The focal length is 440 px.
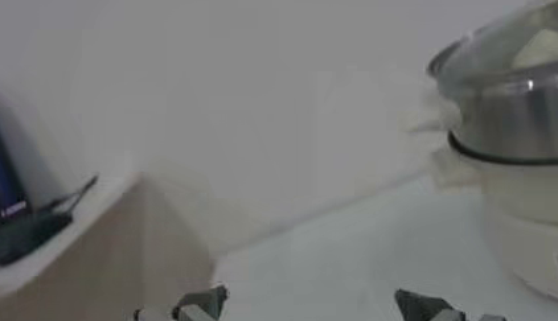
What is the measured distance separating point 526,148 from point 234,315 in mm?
423

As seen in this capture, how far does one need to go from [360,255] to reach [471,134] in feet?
0.90

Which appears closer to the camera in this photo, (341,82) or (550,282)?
(550,282)

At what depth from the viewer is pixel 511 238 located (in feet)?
1.24

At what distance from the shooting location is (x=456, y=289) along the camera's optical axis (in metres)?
0.44

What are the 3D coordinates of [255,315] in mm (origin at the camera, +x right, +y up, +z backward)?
(-30, -202, -557)

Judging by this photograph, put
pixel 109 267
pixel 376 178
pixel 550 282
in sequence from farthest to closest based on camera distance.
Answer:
pixel 109 267 → pixel 376 178 → pixel 550 282

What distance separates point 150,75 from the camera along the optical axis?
708 millimetres

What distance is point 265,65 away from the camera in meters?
0.69

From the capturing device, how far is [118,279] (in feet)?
2.71

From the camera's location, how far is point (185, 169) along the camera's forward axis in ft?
2.47

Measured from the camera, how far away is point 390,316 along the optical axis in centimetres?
44.3

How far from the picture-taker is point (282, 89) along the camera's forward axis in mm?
697

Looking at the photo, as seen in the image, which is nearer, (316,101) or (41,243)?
(41,243)

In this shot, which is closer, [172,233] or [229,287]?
[229,287]

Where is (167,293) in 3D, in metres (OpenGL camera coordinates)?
(-0.216, -0.258, -0.834)

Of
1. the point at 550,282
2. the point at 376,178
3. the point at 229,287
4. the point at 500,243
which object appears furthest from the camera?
the point at 376,178

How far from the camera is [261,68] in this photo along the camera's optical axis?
2.262 feet

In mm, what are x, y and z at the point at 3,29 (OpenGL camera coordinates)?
(-430, 203, -705)

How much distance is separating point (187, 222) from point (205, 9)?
0.36 meters

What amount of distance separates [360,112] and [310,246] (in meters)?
0.23

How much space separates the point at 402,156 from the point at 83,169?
1.789 ft

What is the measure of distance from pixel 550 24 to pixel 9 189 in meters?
0.80
